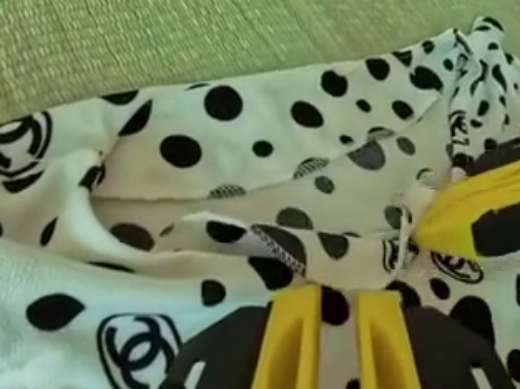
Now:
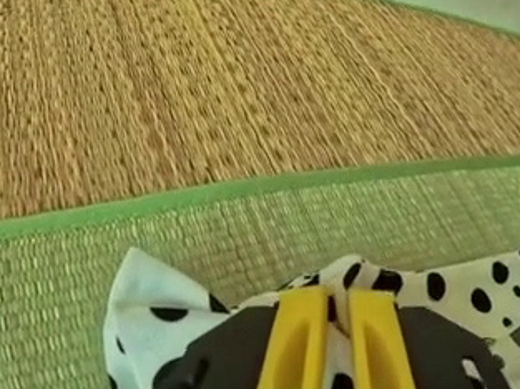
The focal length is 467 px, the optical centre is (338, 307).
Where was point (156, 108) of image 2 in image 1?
out of view
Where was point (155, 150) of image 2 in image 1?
out of view
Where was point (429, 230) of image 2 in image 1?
[226, 22]
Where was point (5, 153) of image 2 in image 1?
out of view
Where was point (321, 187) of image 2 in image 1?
out of view
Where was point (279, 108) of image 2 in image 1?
out of view
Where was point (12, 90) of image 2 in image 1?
out of view
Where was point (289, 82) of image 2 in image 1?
out of view
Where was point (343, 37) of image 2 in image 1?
out of view
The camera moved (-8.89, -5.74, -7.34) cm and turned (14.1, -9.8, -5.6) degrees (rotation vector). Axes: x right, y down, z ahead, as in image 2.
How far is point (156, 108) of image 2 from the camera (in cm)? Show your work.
In image 1: out of view, so can't triangulate
Depth by eye ~ 35.0 cm
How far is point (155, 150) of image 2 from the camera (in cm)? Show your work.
In image 1: out of view, so can't triangulate
Depth by eye ~ 33.1 cm
